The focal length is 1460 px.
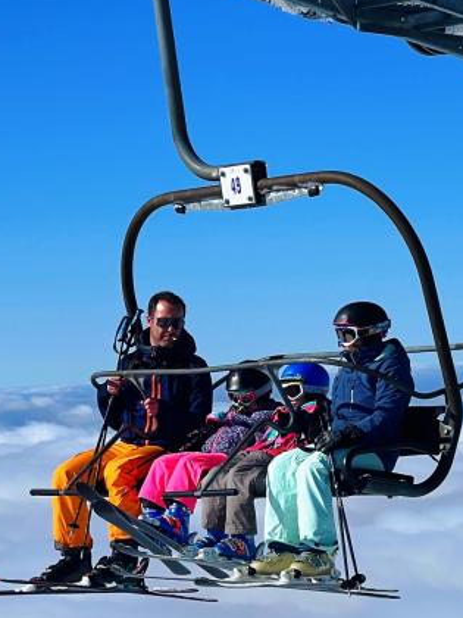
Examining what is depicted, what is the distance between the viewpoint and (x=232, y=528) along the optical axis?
11.2 meters

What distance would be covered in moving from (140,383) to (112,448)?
0.60 meters

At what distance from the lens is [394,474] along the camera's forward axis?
10.6m

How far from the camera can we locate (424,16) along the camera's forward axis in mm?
11006

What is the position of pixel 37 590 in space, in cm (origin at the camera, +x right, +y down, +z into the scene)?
(-154, 224, 1145)

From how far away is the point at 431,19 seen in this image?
1106 cm

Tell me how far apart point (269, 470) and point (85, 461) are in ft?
5.81

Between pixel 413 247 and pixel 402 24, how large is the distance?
7.37 ft

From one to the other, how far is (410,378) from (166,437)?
7.47ft

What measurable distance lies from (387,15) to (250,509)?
12.6 ft

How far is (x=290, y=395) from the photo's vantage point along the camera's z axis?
11.1 metres

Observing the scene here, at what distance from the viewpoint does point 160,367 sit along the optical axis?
458 inches

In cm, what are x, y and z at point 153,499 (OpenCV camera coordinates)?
(-61, 150, 1145)

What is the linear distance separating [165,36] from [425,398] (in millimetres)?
3159

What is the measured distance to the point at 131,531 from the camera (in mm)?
11149

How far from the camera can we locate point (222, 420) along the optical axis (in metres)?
11.8

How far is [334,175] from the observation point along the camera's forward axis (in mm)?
9564

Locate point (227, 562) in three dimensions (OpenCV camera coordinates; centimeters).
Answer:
(-3, 190, 1087)
